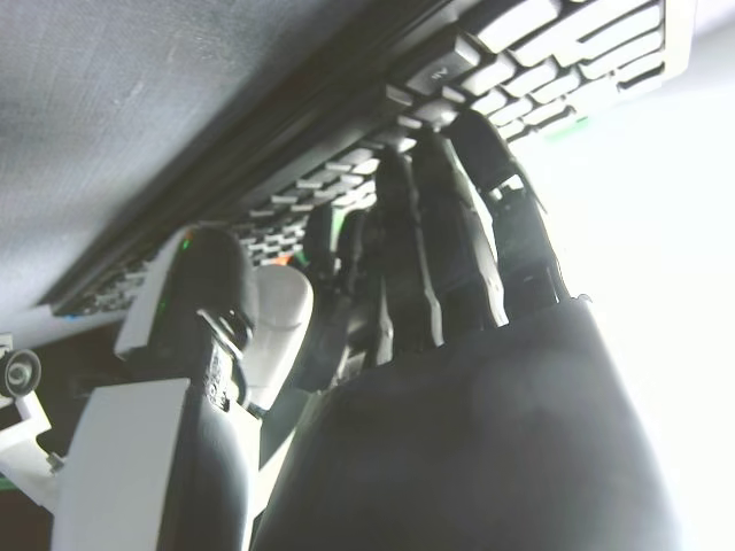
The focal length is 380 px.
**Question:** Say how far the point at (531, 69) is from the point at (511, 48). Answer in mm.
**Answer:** Approximately 21 mm.

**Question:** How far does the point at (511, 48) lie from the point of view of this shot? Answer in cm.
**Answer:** I'd estimate 12.0 cm.

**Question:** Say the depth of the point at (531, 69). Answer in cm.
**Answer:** Estimated at 13.6 cm.

